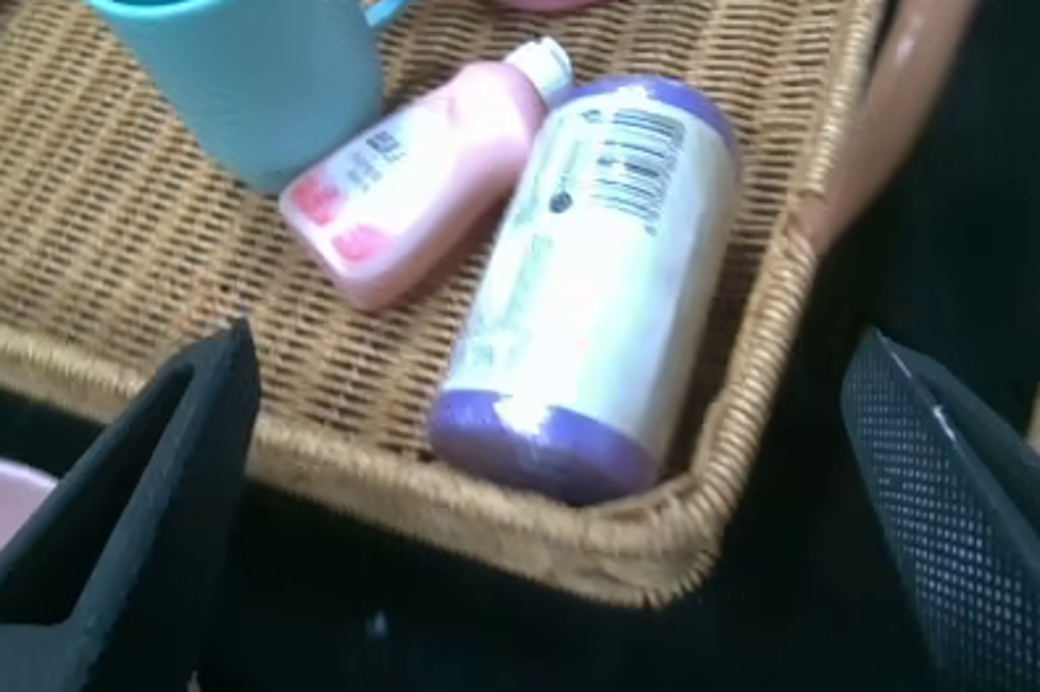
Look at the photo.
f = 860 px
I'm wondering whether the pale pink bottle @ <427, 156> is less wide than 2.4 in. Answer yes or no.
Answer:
Yes
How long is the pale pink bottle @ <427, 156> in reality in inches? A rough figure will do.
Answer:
4 in
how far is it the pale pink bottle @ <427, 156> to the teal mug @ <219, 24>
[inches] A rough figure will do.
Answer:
3 in
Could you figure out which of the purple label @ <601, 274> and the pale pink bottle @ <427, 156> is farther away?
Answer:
The pale pink bottle
